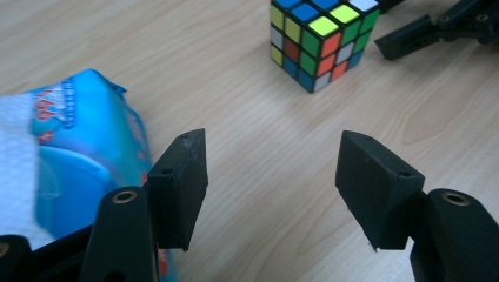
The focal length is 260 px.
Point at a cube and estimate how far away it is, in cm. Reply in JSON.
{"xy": [321, 28], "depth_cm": 16.6}
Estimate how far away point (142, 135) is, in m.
0.19
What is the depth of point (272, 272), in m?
0.15
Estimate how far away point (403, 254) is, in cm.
15.0
